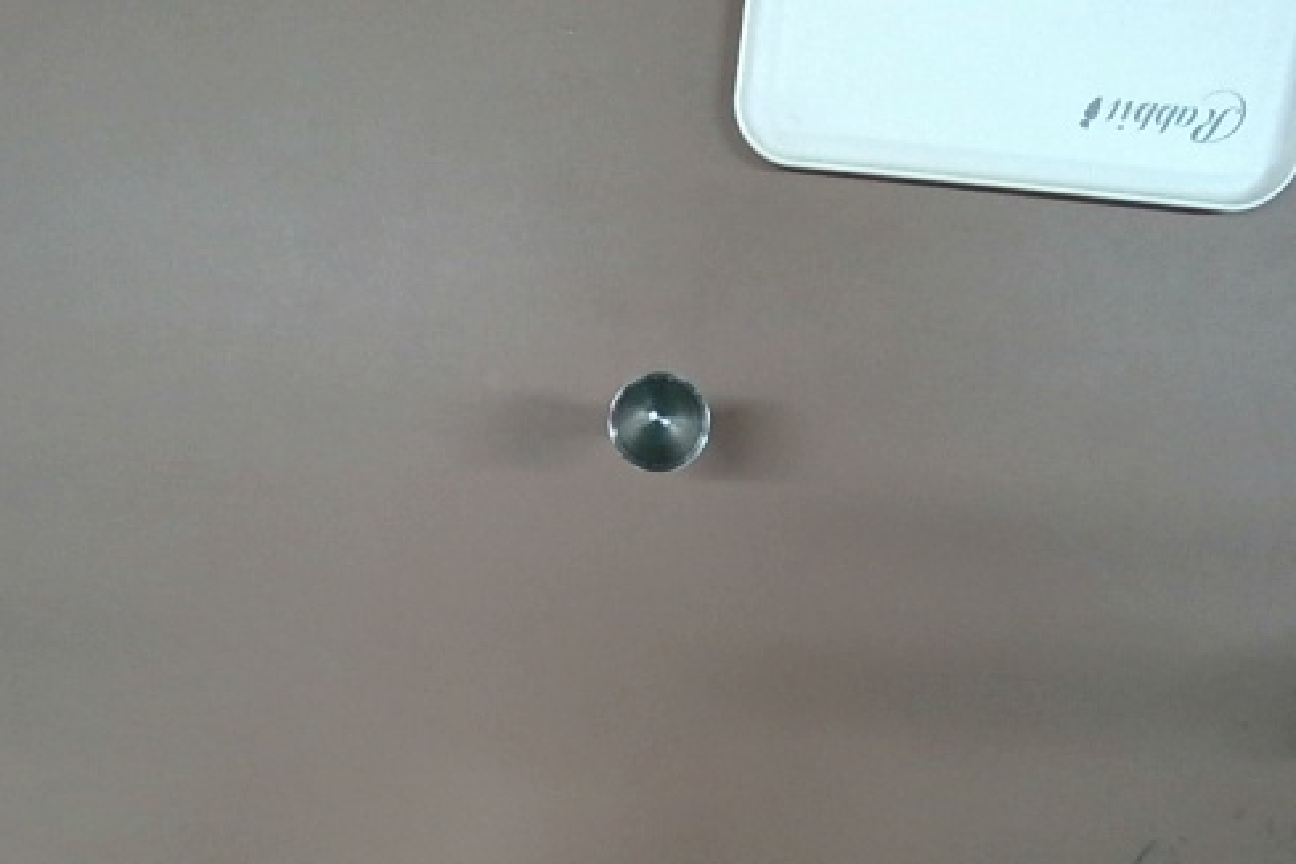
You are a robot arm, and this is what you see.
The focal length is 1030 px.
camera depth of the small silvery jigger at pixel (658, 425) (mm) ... 575
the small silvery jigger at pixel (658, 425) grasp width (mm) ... 59
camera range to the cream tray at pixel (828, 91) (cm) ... 55.6
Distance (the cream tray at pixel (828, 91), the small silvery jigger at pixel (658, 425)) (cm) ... 20.3
